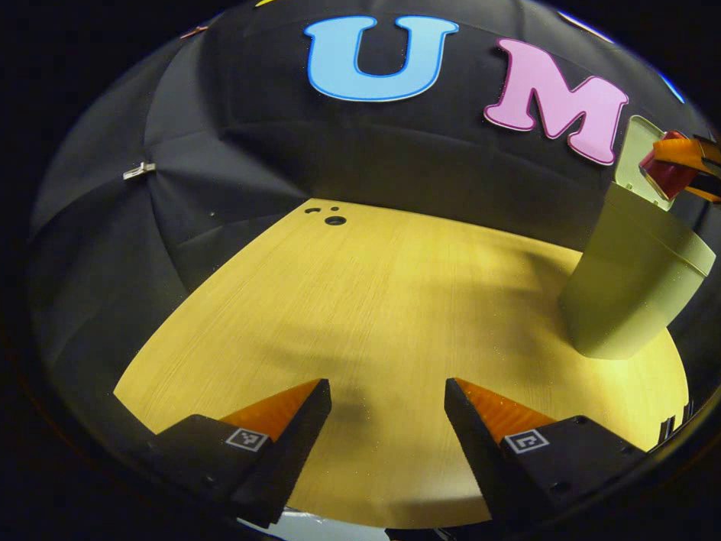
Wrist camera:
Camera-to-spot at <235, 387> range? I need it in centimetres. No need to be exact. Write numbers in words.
twenty-four centimetres
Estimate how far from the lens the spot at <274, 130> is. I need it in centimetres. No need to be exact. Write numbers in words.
fifty-two centimetres
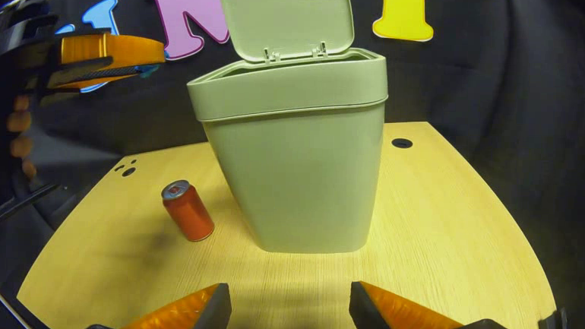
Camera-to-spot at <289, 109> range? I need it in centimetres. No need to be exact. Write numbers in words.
twenty-one centimetres
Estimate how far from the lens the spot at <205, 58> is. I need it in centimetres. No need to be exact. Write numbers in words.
fifty-two centimetres
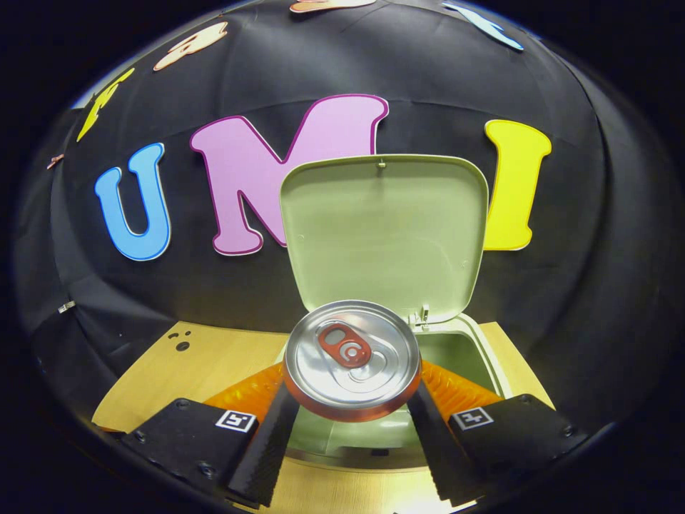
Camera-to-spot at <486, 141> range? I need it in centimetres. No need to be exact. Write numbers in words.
twenty-eight centimetres
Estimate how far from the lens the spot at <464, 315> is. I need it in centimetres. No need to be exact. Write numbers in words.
twenty-two centimetres
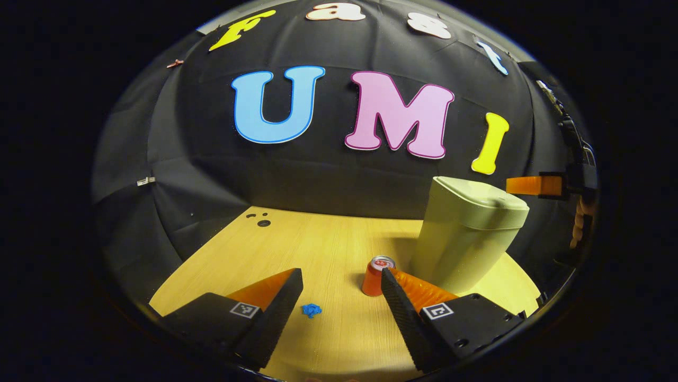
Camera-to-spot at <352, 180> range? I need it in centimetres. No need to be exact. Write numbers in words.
sixty-one centimetres
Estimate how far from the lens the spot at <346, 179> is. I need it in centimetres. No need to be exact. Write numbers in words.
sixty-one centimetres
